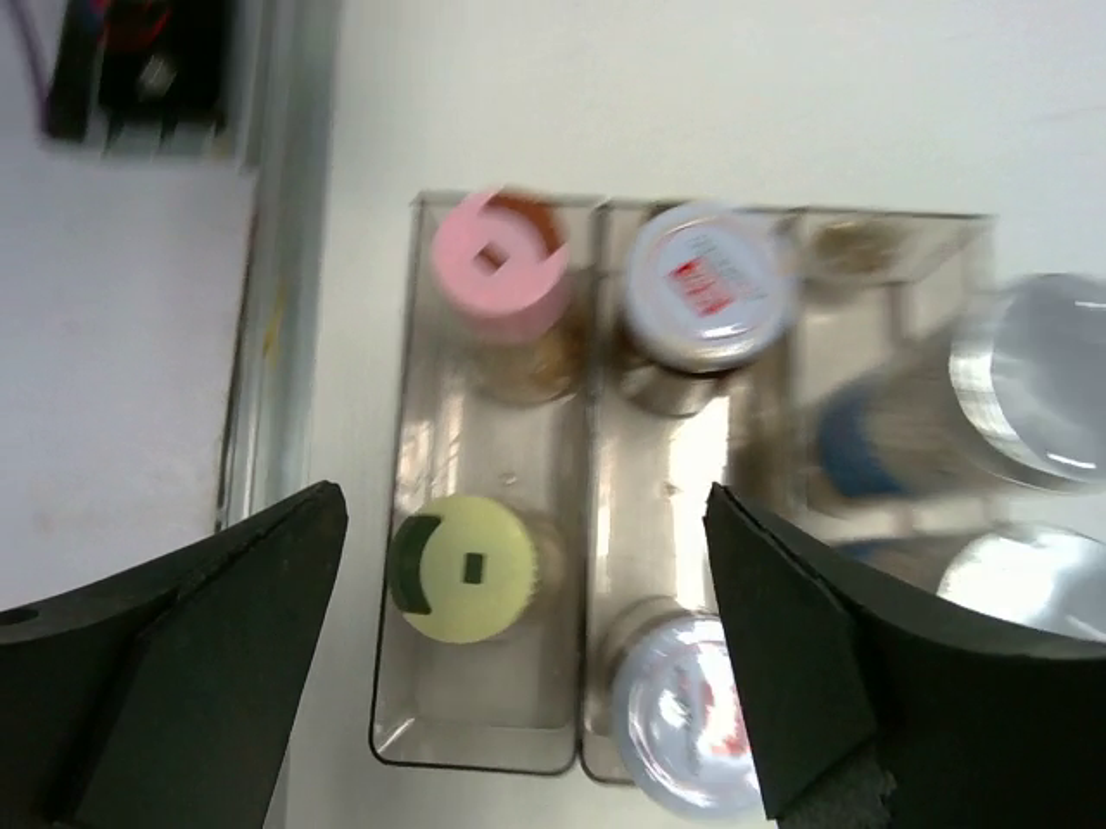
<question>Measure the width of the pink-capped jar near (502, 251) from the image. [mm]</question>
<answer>43</answer>
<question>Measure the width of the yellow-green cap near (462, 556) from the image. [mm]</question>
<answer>48</answer>
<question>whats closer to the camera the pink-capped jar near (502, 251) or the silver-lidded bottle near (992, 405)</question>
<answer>silver-lidded bottle</answer>
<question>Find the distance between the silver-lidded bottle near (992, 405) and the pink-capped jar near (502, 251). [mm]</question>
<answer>154</answer>
